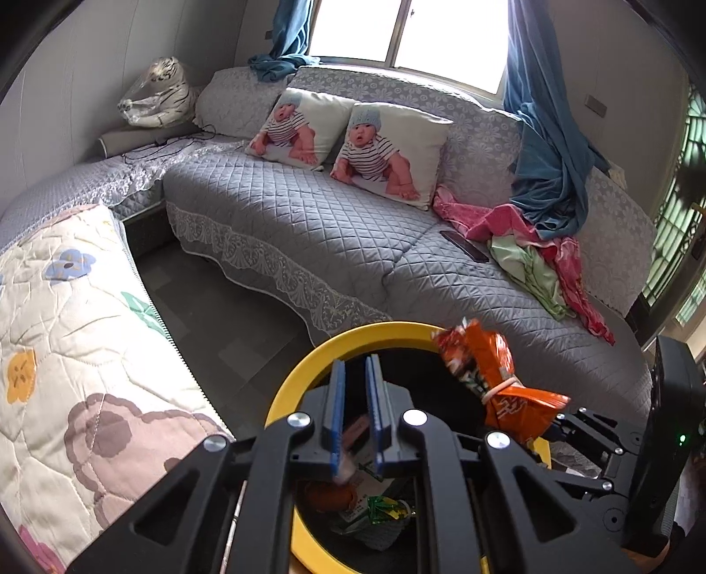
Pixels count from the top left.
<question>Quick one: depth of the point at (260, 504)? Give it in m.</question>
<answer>0.045</answer>
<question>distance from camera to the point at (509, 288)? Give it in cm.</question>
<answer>58.8</answer>
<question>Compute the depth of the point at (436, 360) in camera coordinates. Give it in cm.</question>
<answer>28.3</answer>
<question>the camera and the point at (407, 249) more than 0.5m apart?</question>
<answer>Yes.</answer>
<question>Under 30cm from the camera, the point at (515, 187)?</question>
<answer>No.</answer>
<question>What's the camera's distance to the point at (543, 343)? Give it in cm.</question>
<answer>46.8</answer>
